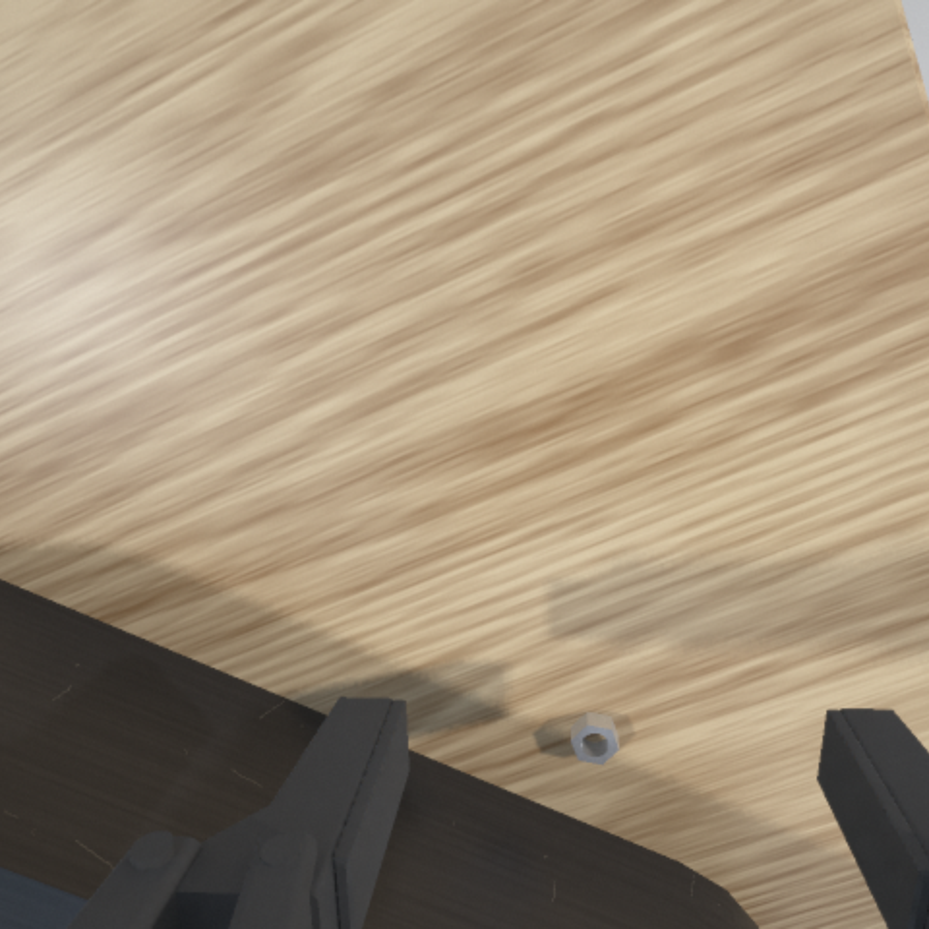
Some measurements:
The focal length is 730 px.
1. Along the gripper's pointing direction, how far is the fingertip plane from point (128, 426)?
4.2 centimeters forward.
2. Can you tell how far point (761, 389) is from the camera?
14.4 centimeters from the camera.
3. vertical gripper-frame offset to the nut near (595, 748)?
Estimate: 3.1 centimeters down.
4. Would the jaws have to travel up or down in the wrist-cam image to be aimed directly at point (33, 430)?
Looks like up.
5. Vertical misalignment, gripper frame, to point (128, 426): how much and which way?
About 4.3 centimeters up.
